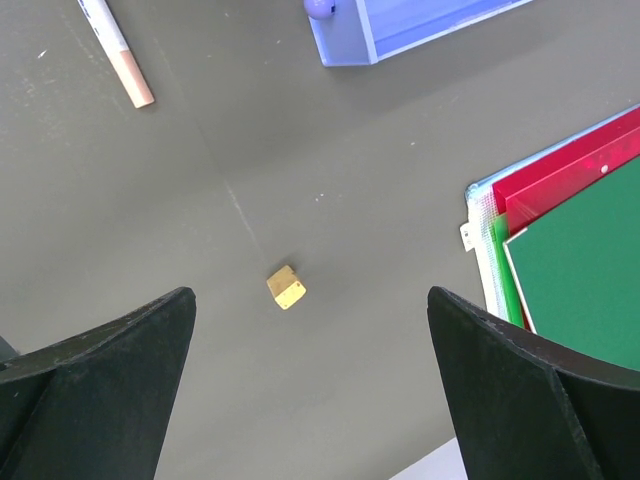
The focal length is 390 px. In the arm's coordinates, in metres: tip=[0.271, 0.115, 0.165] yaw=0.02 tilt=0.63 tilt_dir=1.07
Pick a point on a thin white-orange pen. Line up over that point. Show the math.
Thin white-orange pen: at (105, 37)
Going straight down, the gripper lands at: (240, 206)
Error right in the image ≈ -0.072 m
Error up in the image ≈ 0.105 m
Image right, in the arm's axes = (cos(yaw), sin(yaw)) = (cos(0.02), sin(0.02)) = (1.000, 0.020)
Image up, in the arm's axes = (-sin(yaw), cos(yaw)) = (-0.020, 1.000)
Move = error right × image right + error up × image up = -0.072 × (1.000, 0.020) + 0.105 × (-0.020, 1.000) = (-0.074, 0.104) m
Target = tip + move = (0.271, 0.115) + (-0.074, 0.104) = (0.197, 0.219) m
Length of the move = √((-0.074)² + 0.104²) = 0.128 m
Already lined up (within 0.02 m)? 0.128 ≥ 0.02, so no
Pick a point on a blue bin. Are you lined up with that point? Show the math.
Blue bin: at (358, 32)
Going straight down, the gripper lands at: (240, 206)
Error right in the image ≈ 0.054 m
Error up in the image ≈ 0.106 m
Image right, in the arm's axes = (cos(yaw), sin(yaw)) = (cos(0.02), sin(0.02)) = (1.000, 0.020)
Image up, in the arm's axes = (-sin(yaw), cos(yaw)) = (-0.020, 1.000)
Move = error right × image right + error up × image up = 0.054 × (1.000, 0.020) + 0.106 × (-0.020, 1.000) = (0.052, 0.107) m
Target = tip + move = (0.271, 0.115) + (0.052, 0.107) = (0.323, 0.222) m
Length of the move = √(0.052² + 0.107²) = 0.119 m
Lined up (within 0.02 m)? 0.119 ≥ 0.02, so no
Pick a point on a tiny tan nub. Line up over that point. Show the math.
Tiny tan nub: at (287, 290)
Going straight down, the gripper lands at: (240, 206)
Error right in the image ≈ 0.026 m
Error up in the image ≈ -0.057 m
Image right, in the arm's axes = (cos(yaw), sin(yaw)) = (cos(0.02), sin(0.02)) = (1.000, 0.020)
Image up, in the arm's axes = (-sin(yaw), cos(yaw)) = (-0.020, 1.000)
Move = error right × image right + error up × image up = 0.026 × (1.000, 0.020) + (-0.057) × (-0.020, 1.000) = (0.027, -0.056) m
Target = tip + move = (0.271, 0.115) + (0.027, -0.056) = (0.298, 0.059) m
Length of the move = √(0.027² + (-0.056)²) = 0.062 m
Already lined up (within 0.02 m)? 0.062 ≥ 0.02, so no
